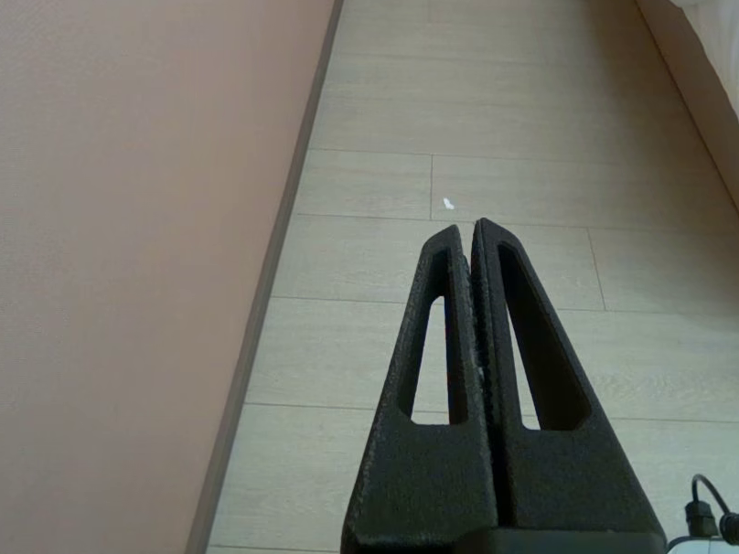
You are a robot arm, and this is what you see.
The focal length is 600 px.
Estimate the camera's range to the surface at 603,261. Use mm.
The surface at 603,261 sits about 1022mm away.

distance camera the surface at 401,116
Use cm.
The surface at 401,116 sits about 130.9cm away.

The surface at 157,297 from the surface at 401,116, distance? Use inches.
About 33.4in.

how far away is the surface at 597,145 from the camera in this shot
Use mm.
About 1232mm from the camera.

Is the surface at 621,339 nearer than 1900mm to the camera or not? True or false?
true

